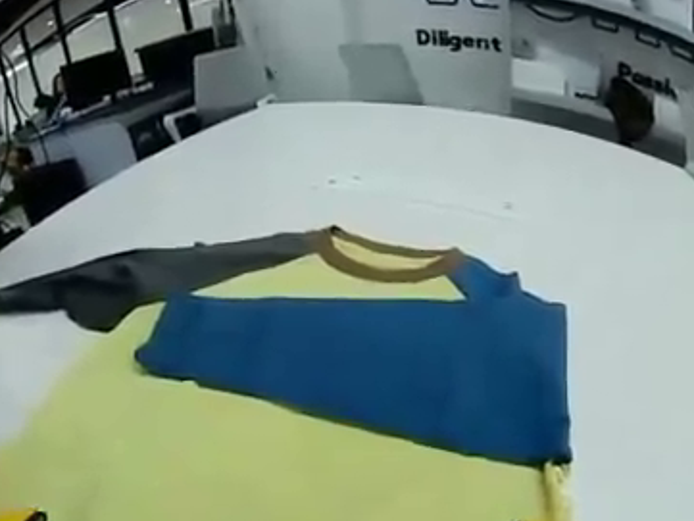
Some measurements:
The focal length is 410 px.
**Question:** Find the distance between the garment at pixel <264, 512> and the camera. Round it. Say it as you would aloud.
**Answer:** seventeen centimetres

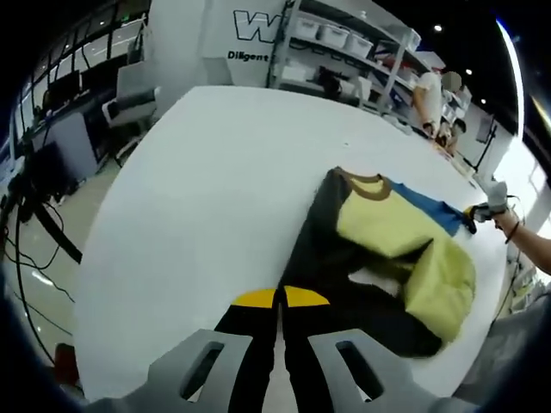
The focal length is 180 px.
**Question:** Find the distance between the white table at pixel <198, 189> and the camera. Round it. Say it as you would aloud.
**Answer:** twenty-three centimetres

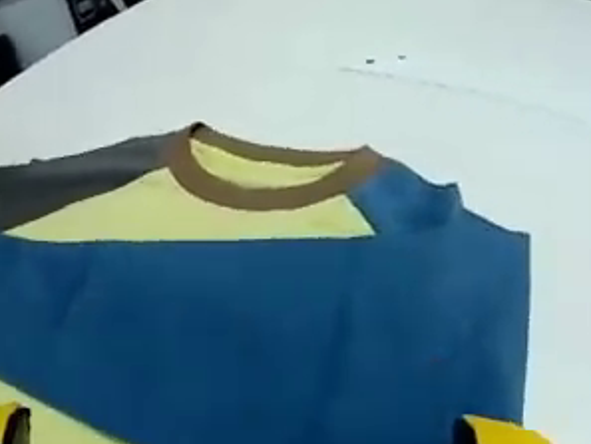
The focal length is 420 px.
**Question:** Find the distance between the spot at <508, 275> and the camera. Round it. Say it as you would aloud.
**Answer:** nineteen centimetres

